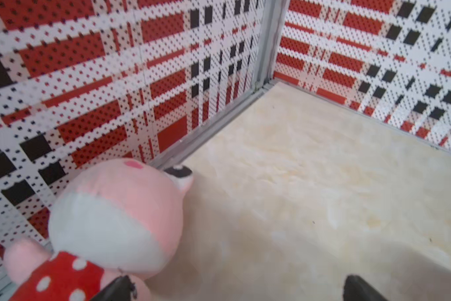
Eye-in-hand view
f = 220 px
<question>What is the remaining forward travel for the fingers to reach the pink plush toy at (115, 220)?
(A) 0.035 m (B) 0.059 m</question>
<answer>B</answer>
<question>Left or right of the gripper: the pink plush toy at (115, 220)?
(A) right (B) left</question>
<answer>B</answer>
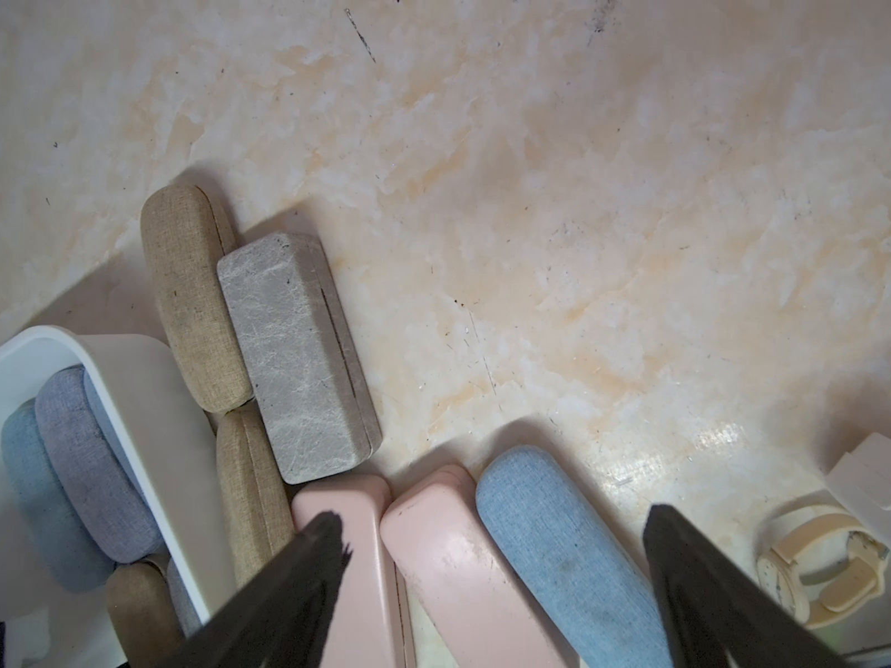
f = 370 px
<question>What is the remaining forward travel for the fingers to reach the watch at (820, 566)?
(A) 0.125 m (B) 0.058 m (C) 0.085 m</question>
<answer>C</answer>
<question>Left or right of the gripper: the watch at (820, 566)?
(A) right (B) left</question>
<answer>A</answer>
